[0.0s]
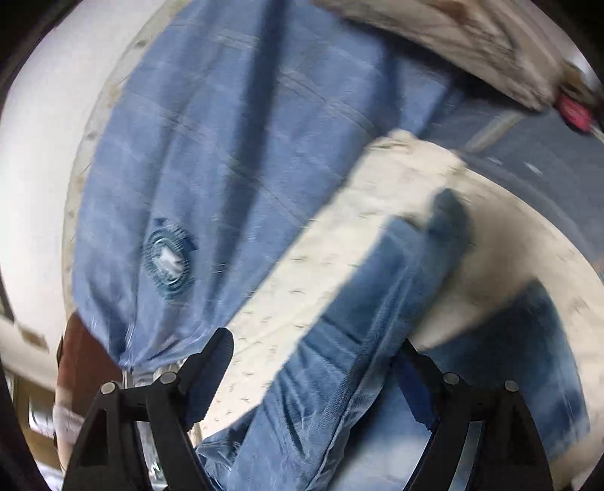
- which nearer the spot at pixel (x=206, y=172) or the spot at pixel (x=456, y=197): the spot at pixel (x=456, y=197)
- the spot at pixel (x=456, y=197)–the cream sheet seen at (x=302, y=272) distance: 21cm
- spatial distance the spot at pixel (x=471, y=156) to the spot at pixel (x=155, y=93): 44cm
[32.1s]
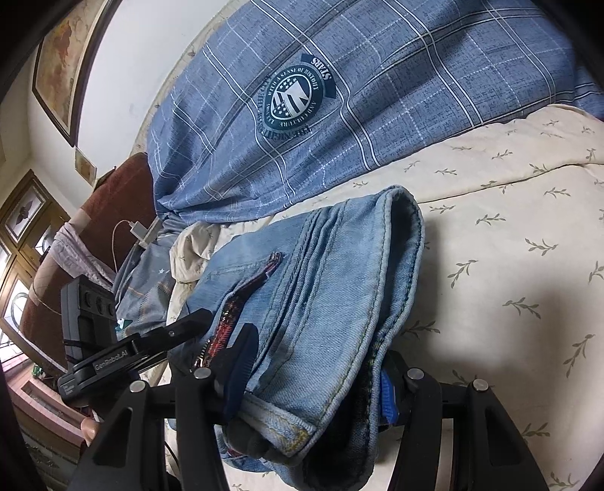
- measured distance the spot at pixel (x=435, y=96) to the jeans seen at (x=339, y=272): 27cm
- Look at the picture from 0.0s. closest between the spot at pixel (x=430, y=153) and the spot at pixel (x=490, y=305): the spot at pixel (x=490, y=305)
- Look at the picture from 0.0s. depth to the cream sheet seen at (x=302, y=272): 31cm
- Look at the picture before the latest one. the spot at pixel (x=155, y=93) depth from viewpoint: 23cm
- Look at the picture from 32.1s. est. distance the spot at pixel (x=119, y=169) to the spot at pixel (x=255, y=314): 112cm
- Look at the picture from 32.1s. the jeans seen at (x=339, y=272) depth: 12cm
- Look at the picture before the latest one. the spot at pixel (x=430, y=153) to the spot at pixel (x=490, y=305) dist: 16cm
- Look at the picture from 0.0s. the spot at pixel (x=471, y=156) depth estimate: 19cm
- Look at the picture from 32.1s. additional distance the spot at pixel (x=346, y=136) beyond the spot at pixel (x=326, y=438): 21cm
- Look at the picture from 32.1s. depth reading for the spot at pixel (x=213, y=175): 42cm
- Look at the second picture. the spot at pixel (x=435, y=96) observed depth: 20cm
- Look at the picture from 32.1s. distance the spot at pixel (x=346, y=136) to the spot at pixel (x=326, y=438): 34cm
